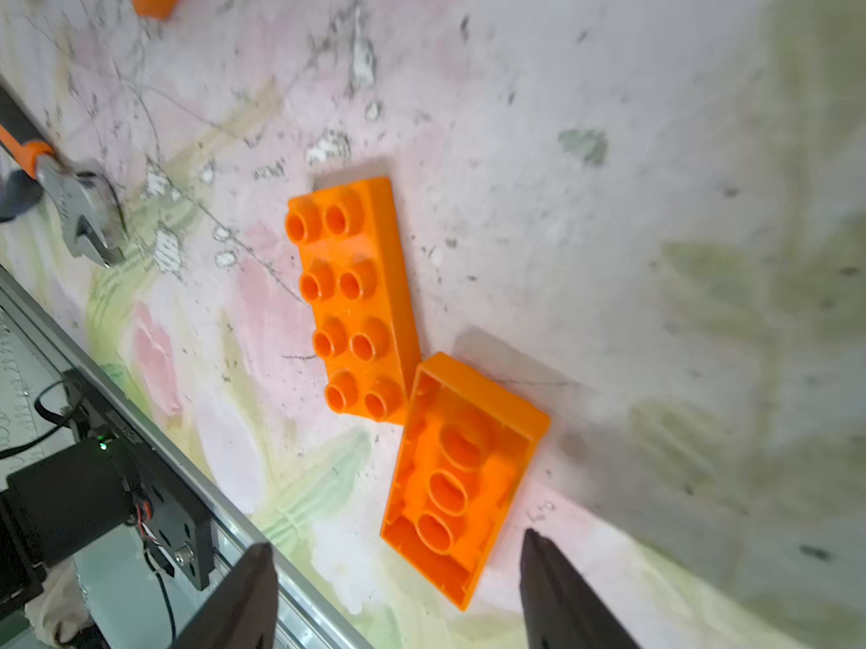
### What is the longest measurement of the studs-up orange brick @ (x=354, y=302)? (Unit: meters)
It measures roughly 0.060 meters.

### Which is closer to where the photo was taken from, the wrench or the studs-up orange brick @ (x=354, y=302)?
The studs-up orange brick is the nearer one.

### the depth at the upturned orange brick @ (x=464, y=479)? (Unit: meters)
The upturned orange brick @ (x=464, y=479) sits about 0.111 meters away.

